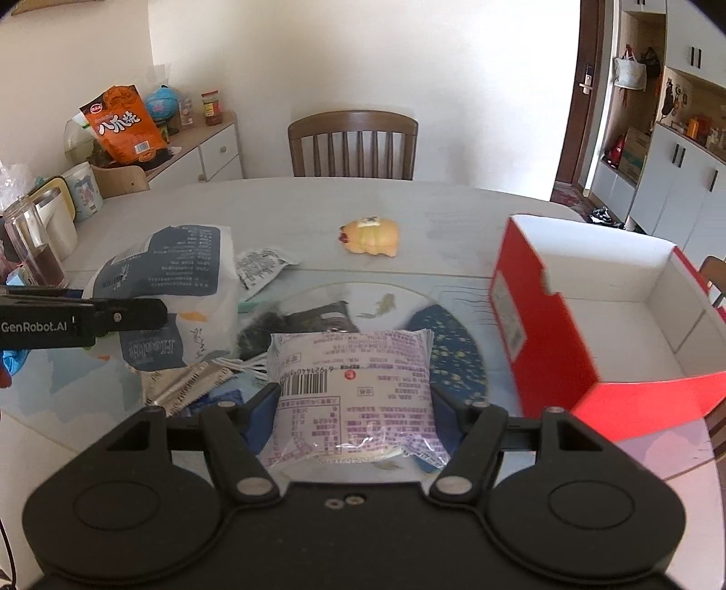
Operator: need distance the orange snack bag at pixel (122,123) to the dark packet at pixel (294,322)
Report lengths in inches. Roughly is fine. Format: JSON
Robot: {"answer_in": 29}
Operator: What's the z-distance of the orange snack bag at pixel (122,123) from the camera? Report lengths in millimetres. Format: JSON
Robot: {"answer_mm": 577}
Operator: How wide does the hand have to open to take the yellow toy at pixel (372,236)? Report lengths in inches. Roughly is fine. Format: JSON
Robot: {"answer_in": 2}
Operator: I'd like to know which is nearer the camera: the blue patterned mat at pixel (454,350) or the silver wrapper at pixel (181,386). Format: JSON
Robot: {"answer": "silver wrapper"}
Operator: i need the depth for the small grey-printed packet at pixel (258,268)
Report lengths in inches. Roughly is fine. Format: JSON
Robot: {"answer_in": 16}
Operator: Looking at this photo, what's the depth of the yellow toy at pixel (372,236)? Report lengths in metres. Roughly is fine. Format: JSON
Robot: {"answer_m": 0.41}
